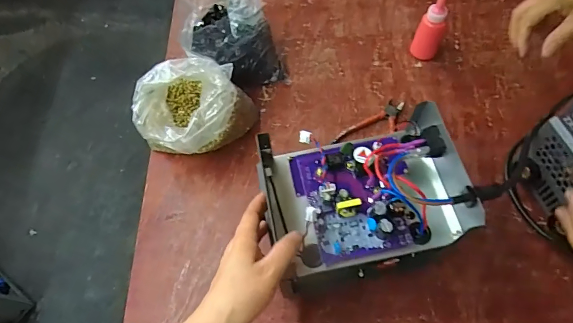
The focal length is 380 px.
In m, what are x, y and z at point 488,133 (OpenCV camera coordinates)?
(0.330, -0.046, 0.622)

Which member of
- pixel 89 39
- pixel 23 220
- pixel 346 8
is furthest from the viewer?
pixel 89 39

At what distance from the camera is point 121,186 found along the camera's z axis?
676mm

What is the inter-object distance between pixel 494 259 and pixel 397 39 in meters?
0.430

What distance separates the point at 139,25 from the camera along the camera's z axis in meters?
0.856

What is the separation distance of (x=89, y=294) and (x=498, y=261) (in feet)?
1.989

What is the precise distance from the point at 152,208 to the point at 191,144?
13.2cm

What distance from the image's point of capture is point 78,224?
64.0 cm

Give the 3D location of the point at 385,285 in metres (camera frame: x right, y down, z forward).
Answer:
(0.135, 0.169, 0.519)

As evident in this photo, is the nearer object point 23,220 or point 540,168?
point 540,168

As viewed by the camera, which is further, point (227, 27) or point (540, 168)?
point (227, 27)

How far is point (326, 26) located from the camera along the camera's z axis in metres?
0.759

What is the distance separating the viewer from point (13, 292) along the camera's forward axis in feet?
1.923

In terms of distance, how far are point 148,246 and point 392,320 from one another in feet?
1.186

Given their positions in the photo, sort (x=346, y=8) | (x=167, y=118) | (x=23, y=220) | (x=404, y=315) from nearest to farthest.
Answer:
1. (x=404, y=315)
2. (x=167, y=118)
3. (x=23, y=220)
4. (x=346, y=8)

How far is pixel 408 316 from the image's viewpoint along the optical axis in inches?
19.82

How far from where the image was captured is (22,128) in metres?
0.750

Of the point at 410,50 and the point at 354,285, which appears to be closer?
the point at 354,285

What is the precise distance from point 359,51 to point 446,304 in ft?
1.506

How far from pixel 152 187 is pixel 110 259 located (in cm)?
13.3

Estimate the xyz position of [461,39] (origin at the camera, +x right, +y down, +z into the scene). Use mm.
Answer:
(333, -231, 726)

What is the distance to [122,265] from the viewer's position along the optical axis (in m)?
0.605

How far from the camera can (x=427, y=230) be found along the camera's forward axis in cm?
42.2
